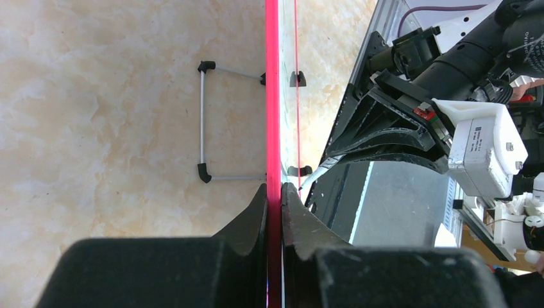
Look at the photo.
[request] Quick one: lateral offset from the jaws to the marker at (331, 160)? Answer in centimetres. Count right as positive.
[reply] 6.2
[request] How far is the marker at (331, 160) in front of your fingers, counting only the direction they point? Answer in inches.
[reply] 4.6
